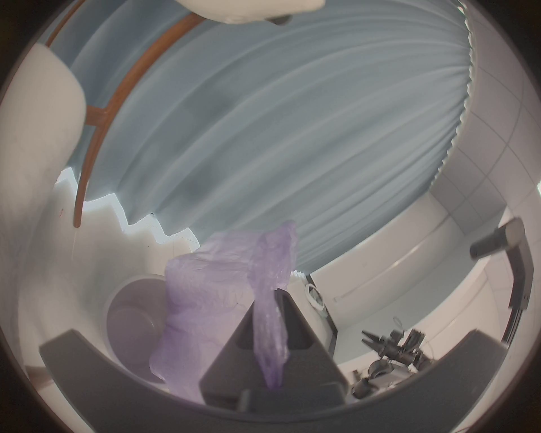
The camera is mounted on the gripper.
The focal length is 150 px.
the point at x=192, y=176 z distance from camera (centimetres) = 49
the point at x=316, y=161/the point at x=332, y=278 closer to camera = point at x=316, y=161
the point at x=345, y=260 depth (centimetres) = 218
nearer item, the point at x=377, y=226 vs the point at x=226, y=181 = point at x=226, y=181
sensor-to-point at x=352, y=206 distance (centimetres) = 103
